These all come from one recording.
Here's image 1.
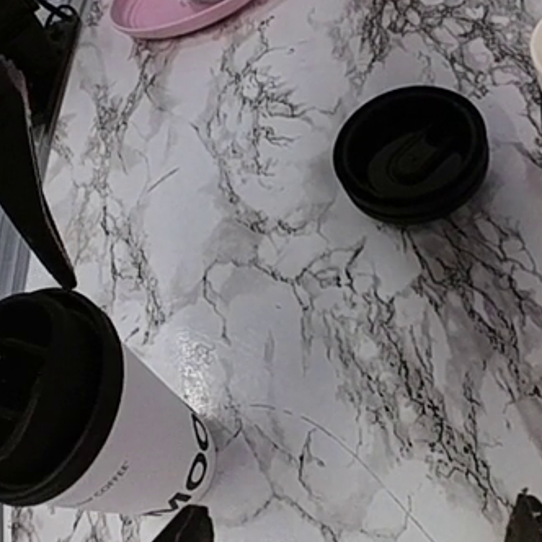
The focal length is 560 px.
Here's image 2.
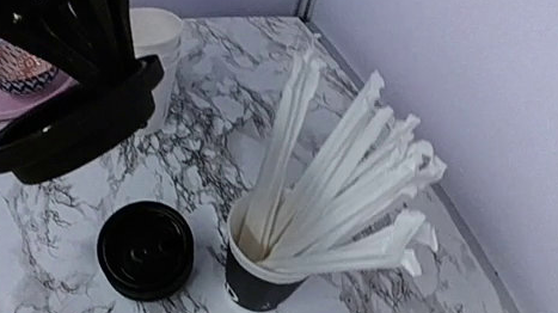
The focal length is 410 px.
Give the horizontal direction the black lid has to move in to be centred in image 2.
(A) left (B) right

B

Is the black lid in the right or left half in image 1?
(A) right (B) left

A

